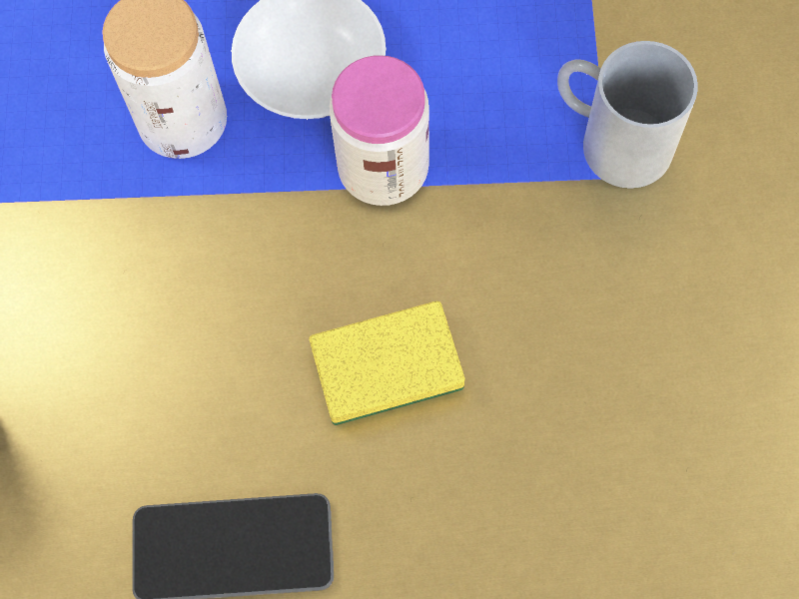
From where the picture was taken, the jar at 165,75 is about 1036 mm away.
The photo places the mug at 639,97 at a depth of 1147 mm.
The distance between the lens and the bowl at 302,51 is 1195 mm.
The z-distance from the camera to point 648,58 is 1087 mm.
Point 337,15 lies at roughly 1197 mm from the camera.
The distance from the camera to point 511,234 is 1134 mm.
